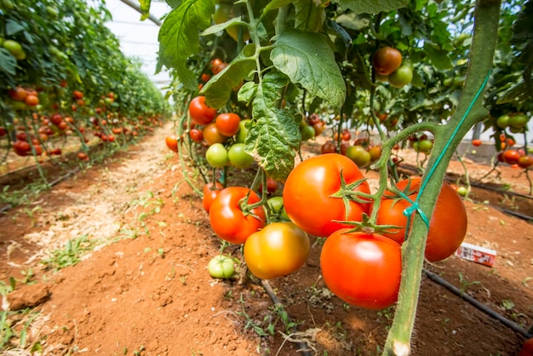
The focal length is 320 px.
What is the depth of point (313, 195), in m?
0.305
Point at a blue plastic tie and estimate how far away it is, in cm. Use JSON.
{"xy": [434, 167], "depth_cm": 25.0}
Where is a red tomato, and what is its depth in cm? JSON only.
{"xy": [438, 222], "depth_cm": 27.9}
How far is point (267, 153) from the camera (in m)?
0.347
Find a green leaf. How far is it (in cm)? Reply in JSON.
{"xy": [272, 130], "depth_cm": 34.7}
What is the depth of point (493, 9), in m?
0.244
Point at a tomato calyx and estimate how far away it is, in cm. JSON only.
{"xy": [369, 226], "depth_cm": 26.8}
